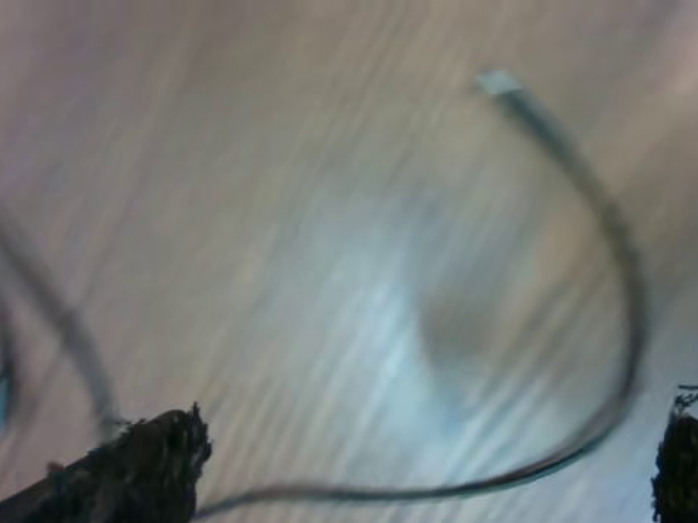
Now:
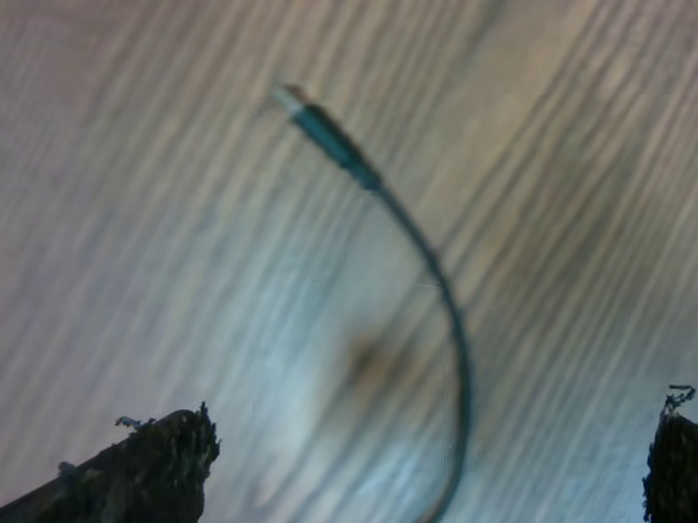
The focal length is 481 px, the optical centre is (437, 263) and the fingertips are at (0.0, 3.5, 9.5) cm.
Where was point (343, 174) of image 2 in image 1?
[528, 142]
